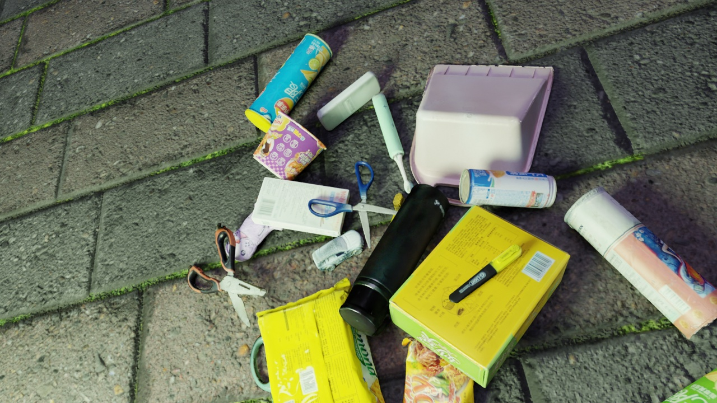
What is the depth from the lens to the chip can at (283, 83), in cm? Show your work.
Opposite edges: (323, 39), (255, 126)
Real size across the line of sight ≈ 22.2 cm
Size in pixels = √((323 − 255)² + (126 − 39)²) = 110 px
Focal length ≈ 510 px
Depth = focal length × real size / size in pixels = 510 × 22.2 / 110 = 102.9 cm
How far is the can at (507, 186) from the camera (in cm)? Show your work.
Opposite edges: (459, 186), (556, 191)
Real size across the line of sight ≈ 14.8 cm
Size in pixels = √((556 − 459)² + (191 − 186)²) = 97 px
Depth = focal length × real size / size in pixels = 510 × 14.8 / 97 = 77.8 cm
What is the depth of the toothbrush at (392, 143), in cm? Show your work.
Opposite edges: (377, 94), (409, 192)
Real size across the line of sight ≈ 18.7 cm
Size in pixels = √((409 − 377)² + (192 − 94)²) = 103 px
Depth = focal length × real size / size in pixels = 510 × 18.7 / 103 = 92.6 cm
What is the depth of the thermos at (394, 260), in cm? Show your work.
Opposite edges: (435, 188), (353, 328)
Real size across the line of sight ≈ 24.4 cm
Size in pixels = √((435 − 353)² + (328 − 188)²) = 162 px
Depth = focal length × real size / size in pixels = 510 × 24.4 / 162 = 76.8 cm
